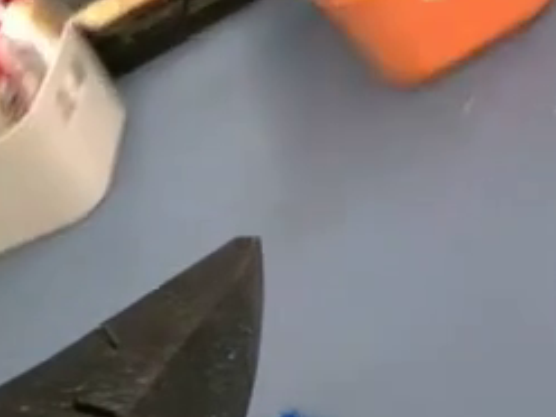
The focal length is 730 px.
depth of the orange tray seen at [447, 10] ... 37.0 centimeters.
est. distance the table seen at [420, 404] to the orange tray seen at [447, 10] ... 20.1 centimeters.
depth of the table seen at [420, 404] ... 28.8 centimeters.
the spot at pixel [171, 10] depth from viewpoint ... 60.0 centimeters.
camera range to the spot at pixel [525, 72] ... 37.6 centimeters.
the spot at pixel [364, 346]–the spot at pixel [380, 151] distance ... 11.9 centimeters.
